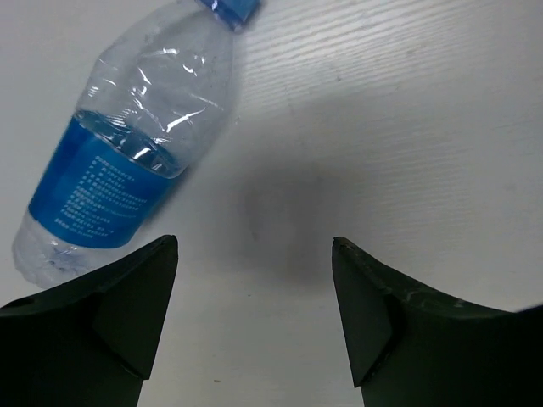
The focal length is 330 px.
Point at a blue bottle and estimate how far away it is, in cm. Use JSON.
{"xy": [127, 161], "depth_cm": 18.2}
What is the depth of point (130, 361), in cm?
10.0
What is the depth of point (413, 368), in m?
0.068
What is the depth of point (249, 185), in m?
0.230
